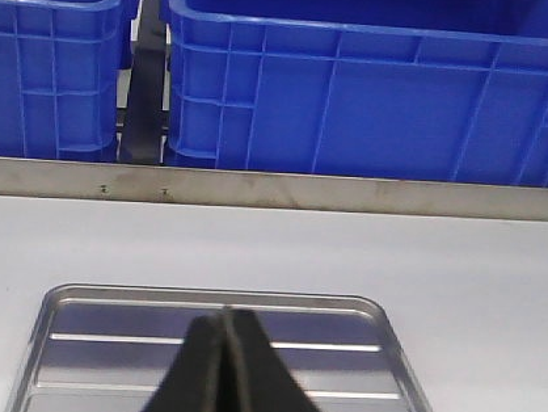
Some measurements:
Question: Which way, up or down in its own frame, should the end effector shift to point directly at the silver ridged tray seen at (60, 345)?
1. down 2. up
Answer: 1. down

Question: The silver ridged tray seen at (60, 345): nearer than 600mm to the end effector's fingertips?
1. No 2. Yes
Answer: 2. Yes

